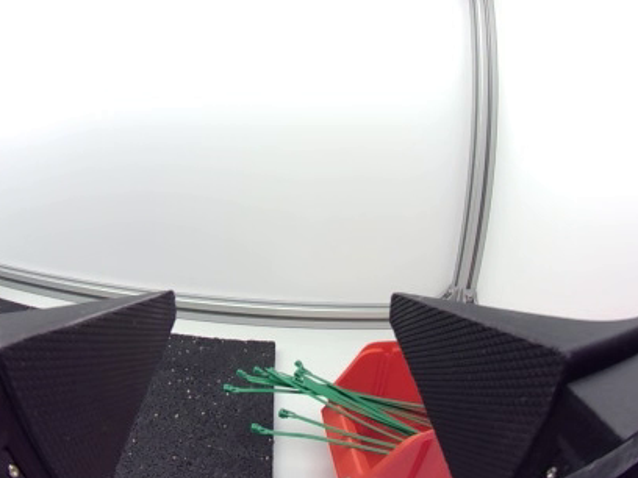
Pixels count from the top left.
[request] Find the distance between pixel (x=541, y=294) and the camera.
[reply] 47.3cm
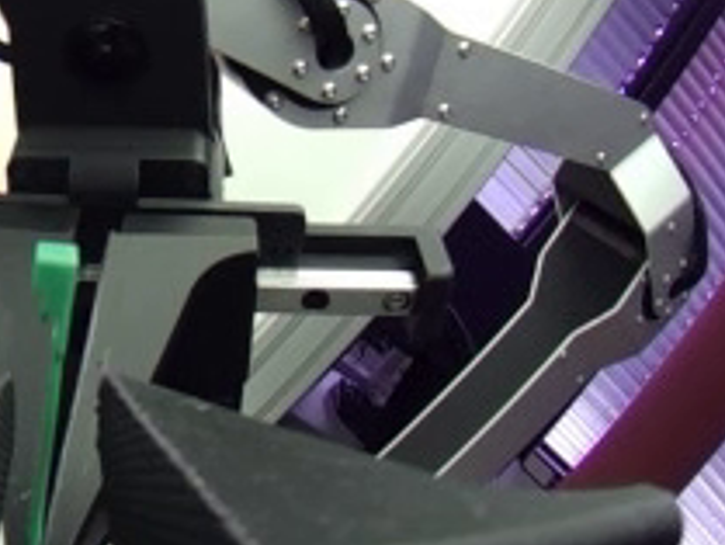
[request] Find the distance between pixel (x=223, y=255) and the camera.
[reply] 15.5cm
